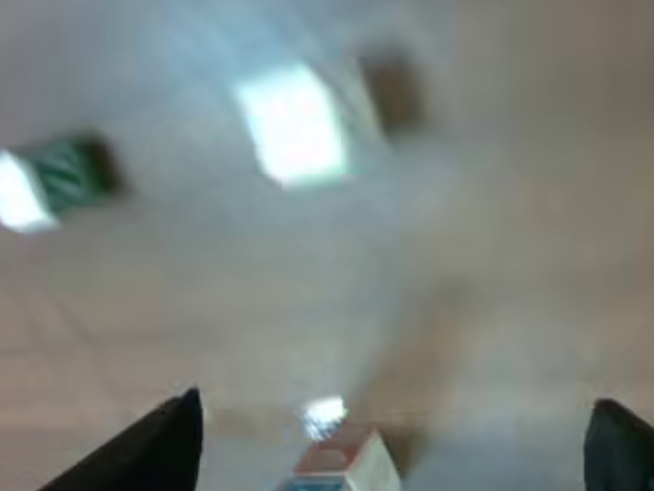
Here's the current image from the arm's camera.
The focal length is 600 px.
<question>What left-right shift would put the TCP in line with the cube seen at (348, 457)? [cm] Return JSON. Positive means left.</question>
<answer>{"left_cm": 1.8}</answer>
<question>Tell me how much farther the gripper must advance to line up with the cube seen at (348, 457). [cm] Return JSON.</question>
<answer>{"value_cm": 10.3}</answer>
